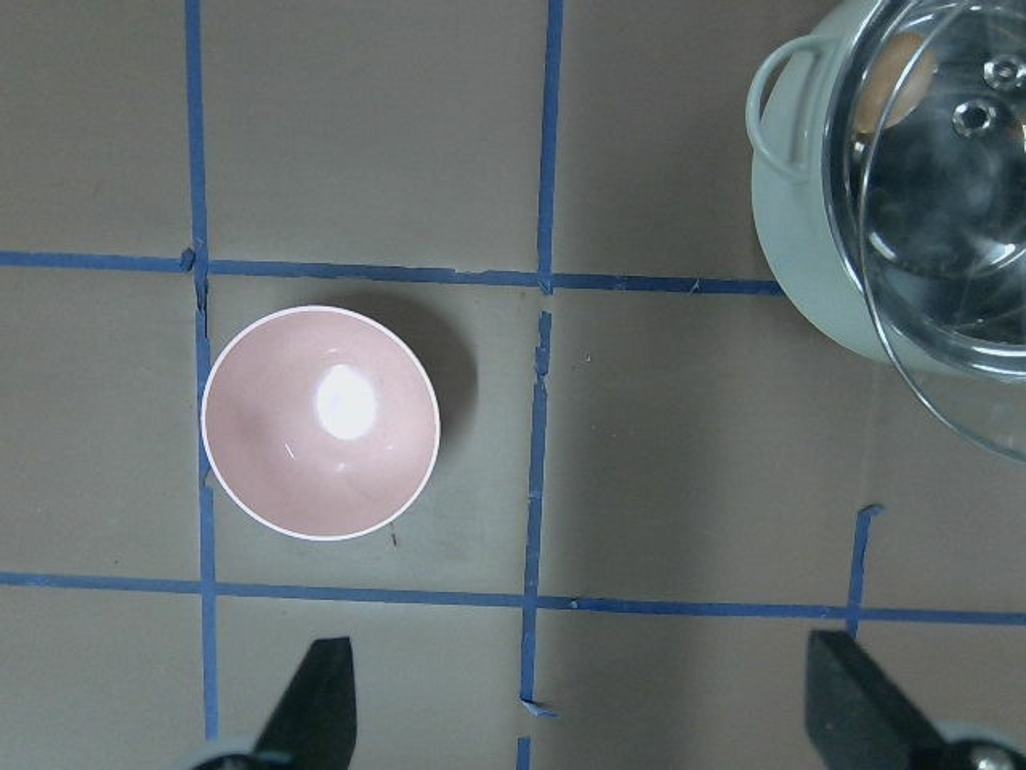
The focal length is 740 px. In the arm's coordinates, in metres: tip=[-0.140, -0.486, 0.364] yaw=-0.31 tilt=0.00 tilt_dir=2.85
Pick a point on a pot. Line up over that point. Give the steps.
Pot: pixel (900, 188)
Going straight down, the gripper lands at: (540, 409)
Gap right in the image ~ 0.224 m
Gap up in the image ~ 0.141 m
Image right, in the arm's axes = (cos(yaw), sin(yaw)) = (cos(-0.31), sin(-0.31)) = (0.952, -0.305)
Image up, in the arm's axes = (-sin(yaw), cos(yaw)) = (0.305, 0.952)
Move = gap right * image right + gap up * image up = 0.224 * (0.952, -0.305) + 0.141 * (0.305, 0.952) = (0.256, 0.066) m
Target = tip + move = (-0.140, -0.486) + (0.256, 0.066) = (0.116, -0.420) m
Length of the move = sqrt(0.256**2 + 0.066**2) = 0.264 m
Lined up before the move (within 0.02 m)? 0.264 >= 0.02, so no
